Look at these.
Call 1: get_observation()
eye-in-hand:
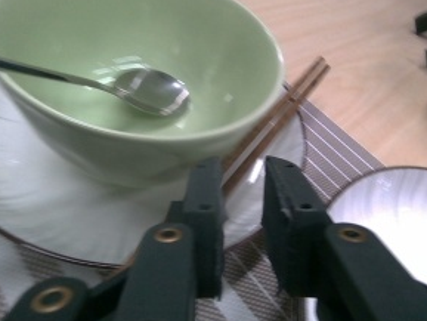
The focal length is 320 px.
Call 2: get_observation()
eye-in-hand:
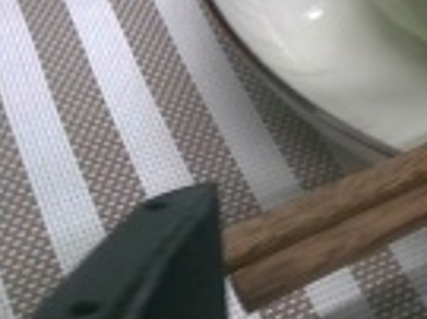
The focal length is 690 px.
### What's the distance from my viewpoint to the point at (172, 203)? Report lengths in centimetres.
Approximately 9.2 cm.

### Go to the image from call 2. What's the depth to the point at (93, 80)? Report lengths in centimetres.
It's roughly 19.3 cm from the lens.

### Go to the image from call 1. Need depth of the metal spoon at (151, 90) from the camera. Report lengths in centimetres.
Depth: 18.0 cm.

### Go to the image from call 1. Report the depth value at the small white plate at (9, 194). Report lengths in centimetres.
It's 14.2 cm away.

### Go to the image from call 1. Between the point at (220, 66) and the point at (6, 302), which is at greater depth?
That's the point at (220, 66).

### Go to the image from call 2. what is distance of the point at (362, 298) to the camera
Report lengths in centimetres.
About 15.1 cm from the camera.

